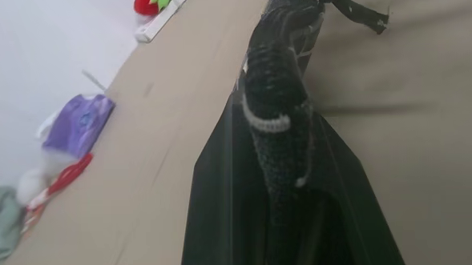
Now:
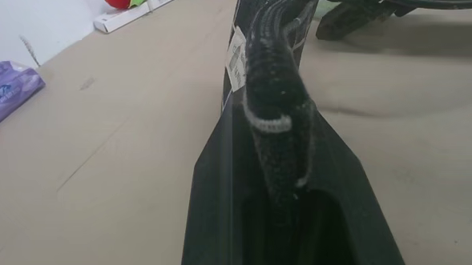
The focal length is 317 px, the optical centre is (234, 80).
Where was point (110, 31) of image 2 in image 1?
[151, 39]
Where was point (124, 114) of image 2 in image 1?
[186, 103]
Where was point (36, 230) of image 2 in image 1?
[149, 216]
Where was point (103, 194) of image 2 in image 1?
[191, 173]
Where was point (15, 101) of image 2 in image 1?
[97, 125]
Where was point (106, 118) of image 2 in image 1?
[173, 112]
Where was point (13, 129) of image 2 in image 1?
[104, 147]
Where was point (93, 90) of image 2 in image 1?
[154, 93]
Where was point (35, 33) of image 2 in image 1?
[91, 63]
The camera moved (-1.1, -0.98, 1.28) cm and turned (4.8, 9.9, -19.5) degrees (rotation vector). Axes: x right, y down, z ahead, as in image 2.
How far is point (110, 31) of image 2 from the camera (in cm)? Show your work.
Match in image 1: (151, 39)
Lens distortion: small
Without the rotation = (151, 39) rotated by (-4.8, -9.9, 19.5) degrees = (107, 28)
Shift in x = 107 - 110 = -3 px, too small to triangulate
Estimated depth ≈ 65.6 cm
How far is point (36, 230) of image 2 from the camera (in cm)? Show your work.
Match in image 1: (149, 216)
Lens distortion: small
Without the rotation = (149, 216) rotated by (-4.8, -9.9, 19.5) degrees = (31, 209)
Shift in y = 209 - 230 = -21 px
Pixels from centre = 209 - 80 = 129 px
Depth = (focal length · move down - pixels from centre · move ahead) / shift = (317 · (-0.98) - 129 · 1.28) / (-21) = (-310.66 - 165.12) / (-21) = -475.78 / (-21) = 22.7 cm
